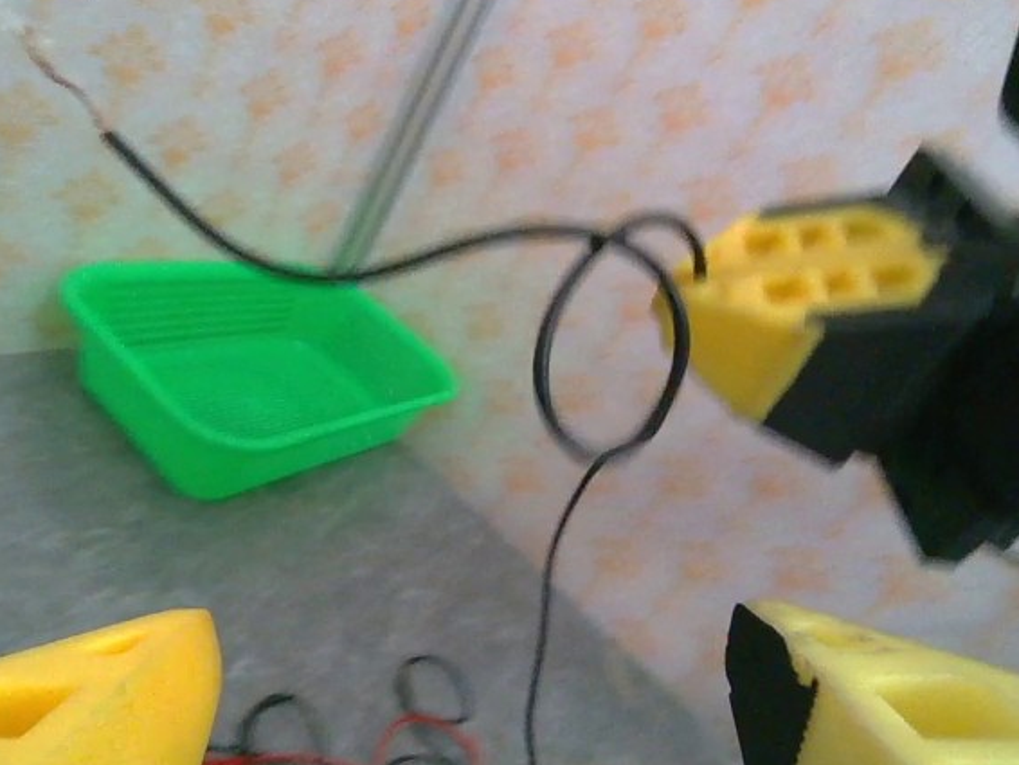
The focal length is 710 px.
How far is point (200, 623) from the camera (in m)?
0.089
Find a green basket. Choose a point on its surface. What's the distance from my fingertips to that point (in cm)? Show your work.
Where the fingertips would meet: at (472, 640), depth ≈ 9.4 cm
Green basket: at (245, 377), depth ≈ 78.1 cm
Ahead = object depth − fingertip depth = 78.1 − 9.4 = 68.7 cm
Right of the fingertips ≈ -24.1 cm
Down from the fingertips ≈ -3.6 cm
Total distance = √(ahead² + right² + down²) = √(68.7² + (-24.1)² + (-3.6)²) = 72.9 cm
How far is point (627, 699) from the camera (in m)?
0.663
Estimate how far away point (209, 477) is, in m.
0.575
